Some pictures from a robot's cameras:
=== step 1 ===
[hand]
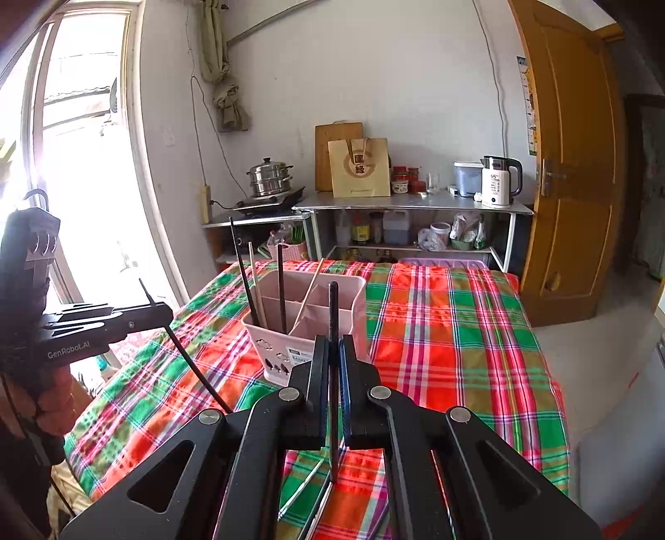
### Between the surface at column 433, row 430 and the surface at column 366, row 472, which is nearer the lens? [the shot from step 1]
the surface at column 433, row 430

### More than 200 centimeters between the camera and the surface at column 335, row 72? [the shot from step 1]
no

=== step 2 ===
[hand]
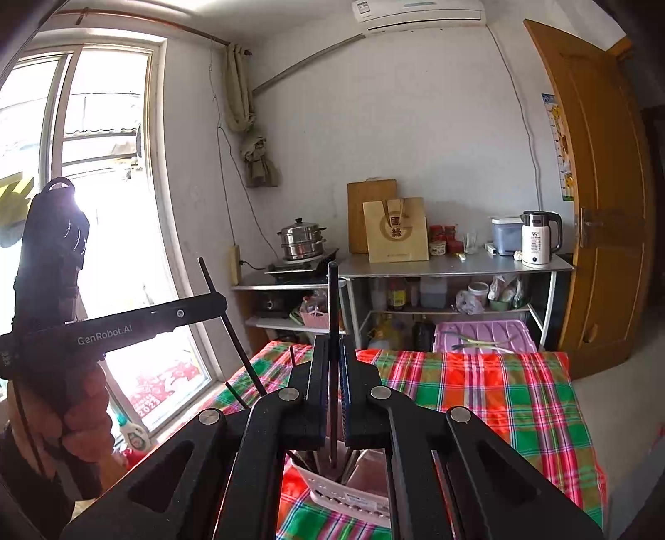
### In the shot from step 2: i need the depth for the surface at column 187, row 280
124.8 centimeters

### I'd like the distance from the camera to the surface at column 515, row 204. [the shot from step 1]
98.3 centimeters

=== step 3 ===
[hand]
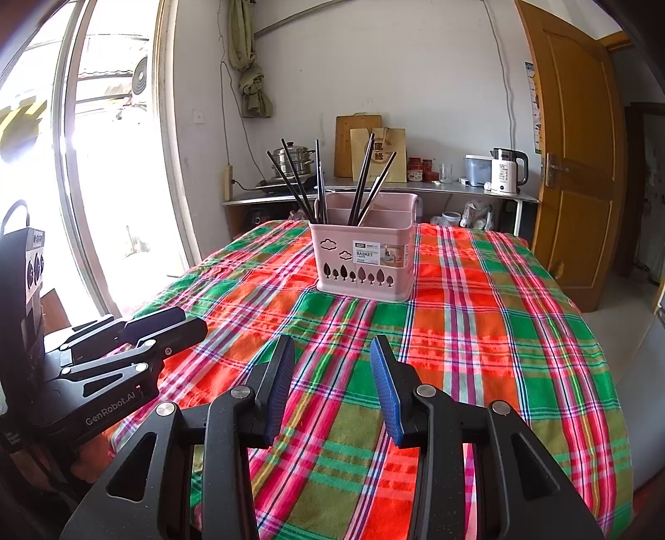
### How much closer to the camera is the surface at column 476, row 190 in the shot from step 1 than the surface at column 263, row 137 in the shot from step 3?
55.9 centimeters

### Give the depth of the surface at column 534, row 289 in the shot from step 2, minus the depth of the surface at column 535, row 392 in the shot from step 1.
88.5 centimeters

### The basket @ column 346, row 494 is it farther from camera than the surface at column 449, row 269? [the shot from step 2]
no

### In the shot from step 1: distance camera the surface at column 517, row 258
108.9 centimeters

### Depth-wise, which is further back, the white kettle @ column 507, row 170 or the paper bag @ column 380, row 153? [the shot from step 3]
the paper bag

